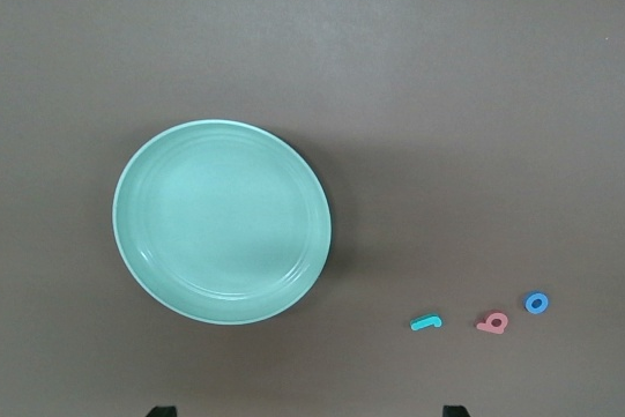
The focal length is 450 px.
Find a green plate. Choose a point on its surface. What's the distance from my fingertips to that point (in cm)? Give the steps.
Where the fingertips would meet: at (311, 415), depth ~ 16.4 cm
Green plate: at (222, 217), depth ~ 42.9 cm
Forward = object depth - fingertip depth = 42.9 - 16.4 = 26.5 cm
Right of the fingertips ~ -10.2 cm
Down from the fingertips ~ -9.0 cm
Total distance = sqrt(forward**2 + right**2 + down**2) = sqrt(26.5**2 + (-10.2)**2 + (-9.0)**2) = 29.8 cm
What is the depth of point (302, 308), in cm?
47.3
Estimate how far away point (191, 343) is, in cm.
48.0
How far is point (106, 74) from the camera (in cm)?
38.3
